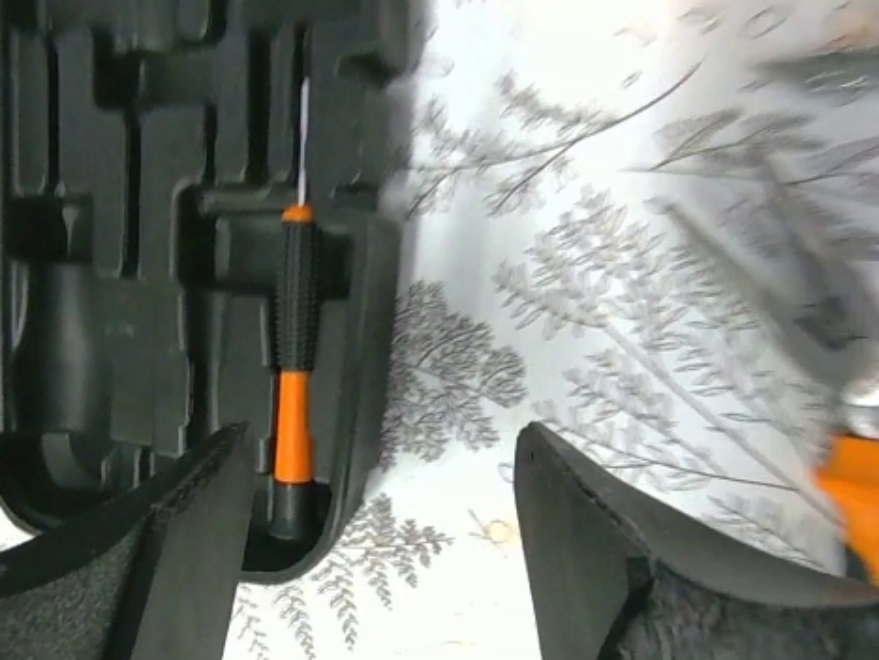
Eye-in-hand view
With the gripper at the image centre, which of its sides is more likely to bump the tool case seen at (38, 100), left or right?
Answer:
left
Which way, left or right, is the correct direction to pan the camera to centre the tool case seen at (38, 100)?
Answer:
left
